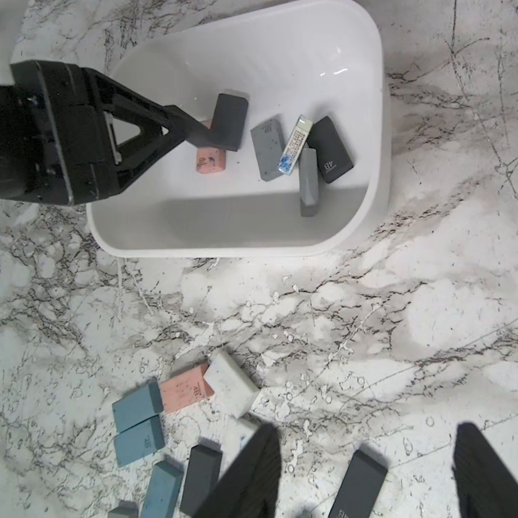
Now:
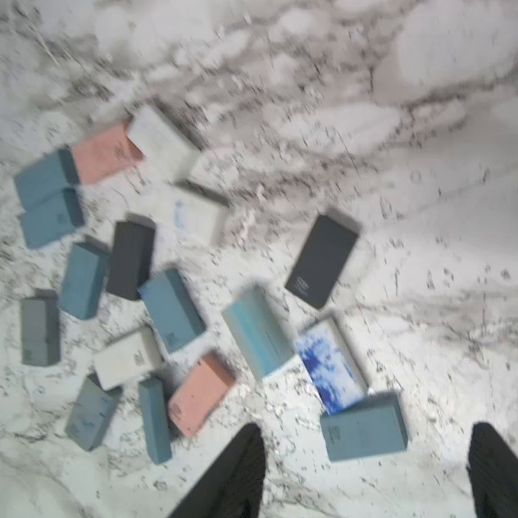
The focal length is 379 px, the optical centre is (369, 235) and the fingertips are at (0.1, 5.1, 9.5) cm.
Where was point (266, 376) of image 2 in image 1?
out of view
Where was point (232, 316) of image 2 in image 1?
out of view
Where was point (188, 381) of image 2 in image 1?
out of view
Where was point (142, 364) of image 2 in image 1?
out of view
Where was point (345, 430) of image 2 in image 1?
out of view
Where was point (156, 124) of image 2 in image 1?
[225, 367]
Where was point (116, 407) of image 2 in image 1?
out of view
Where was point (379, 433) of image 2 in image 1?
out of view
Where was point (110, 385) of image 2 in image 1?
out of view
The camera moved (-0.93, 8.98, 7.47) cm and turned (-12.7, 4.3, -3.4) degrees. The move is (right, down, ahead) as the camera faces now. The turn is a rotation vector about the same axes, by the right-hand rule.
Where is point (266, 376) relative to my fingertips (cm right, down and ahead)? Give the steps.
In image 1: out of view, so can't triangulate
Depth by eye ≈ 21.4 cm
Right of the camera ≈ -5.8 cm
Down from the camera ≈ 7.4 cm
From the fingertips = (right, down, depth) - fingertips = (-5.8, 7.4, 21.4) - (0.1, 5.1, 9.5) = (-5.9, 2.3, 11.9) cm
Would closing now pinch that exact spot? no
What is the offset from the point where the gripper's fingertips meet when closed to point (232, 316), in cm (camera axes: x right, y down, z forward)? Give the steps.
In image 1: out of view, so can't triangulate
Depth by eye ≈ 21.8 cm
Right of the camera ≈ -7.9 cm
Down from the camera ≈ 4.3 cm
From the fingertips = (right, down, depth) - fingertips = (-7.9, 4.3, 21.8) - (0.1, 5.1, 9.5) = (-8.0, -0.8, 12.3) cm
Would closing now pinch that exact spot? no
